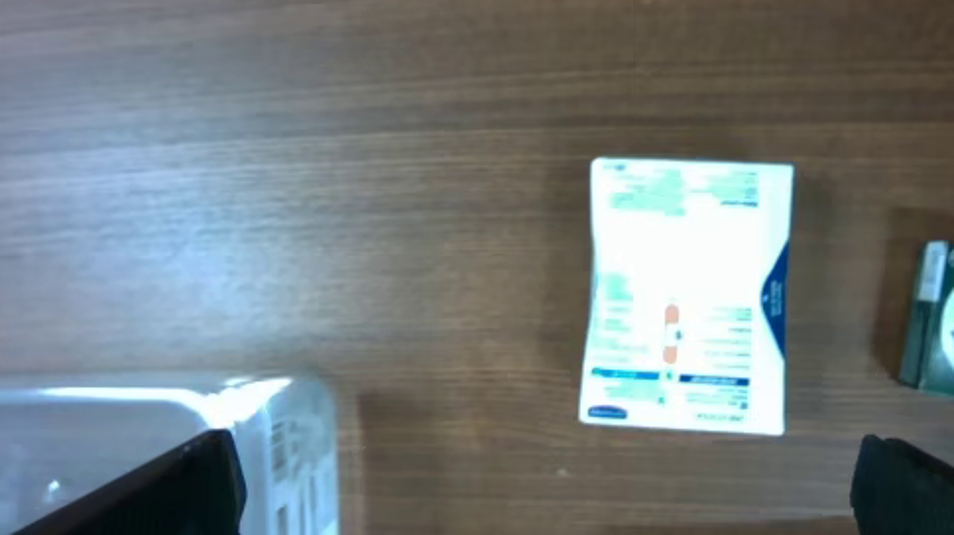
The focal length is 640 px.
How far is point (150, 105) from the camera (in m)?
0.319
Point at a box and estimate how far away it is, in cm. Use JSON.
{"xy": [691, 215], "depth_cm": 25.4}
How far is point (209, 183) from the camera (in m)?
0.314
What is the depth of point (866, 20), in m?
0.293
